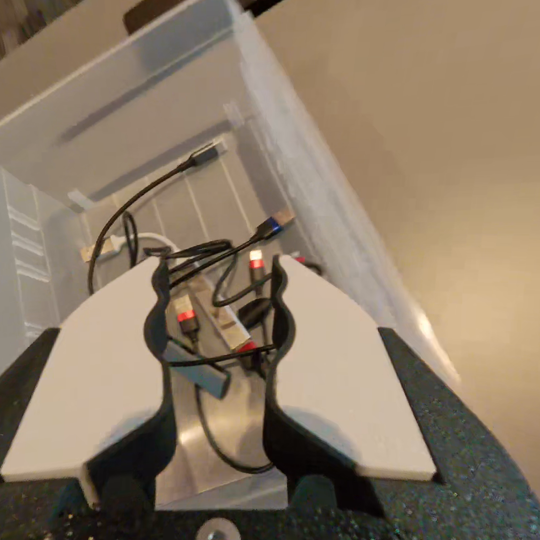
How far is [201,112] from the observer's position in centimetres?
30.8

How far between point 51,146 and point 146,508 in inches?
11.62

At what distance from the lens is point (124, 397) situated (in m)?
0.068

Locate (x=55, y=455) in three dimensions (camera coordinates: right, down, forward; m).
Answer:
(-0.037, 0.032, 0.057)

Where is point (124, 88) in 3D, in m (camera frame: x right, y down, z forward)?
(-0.107, -0.127, 0.258)

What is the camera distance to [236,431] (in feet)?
0.807

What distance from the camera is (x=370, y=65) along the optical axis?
315mm

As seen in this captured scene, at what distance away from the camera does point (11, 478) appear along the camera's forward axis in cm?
5.3

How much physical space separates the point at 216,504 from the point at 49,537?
0.694ft

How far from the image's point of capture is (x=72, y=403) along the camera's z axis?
66 millimetres

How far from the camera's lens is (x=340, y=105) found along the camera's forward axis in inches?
12.18

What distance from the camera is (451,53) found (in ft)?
0.995

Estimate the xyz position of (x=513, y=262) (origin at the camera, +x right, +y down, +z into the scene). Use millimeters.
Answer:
(144, -2, 249)

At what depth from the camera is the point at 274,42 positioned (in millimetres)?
344
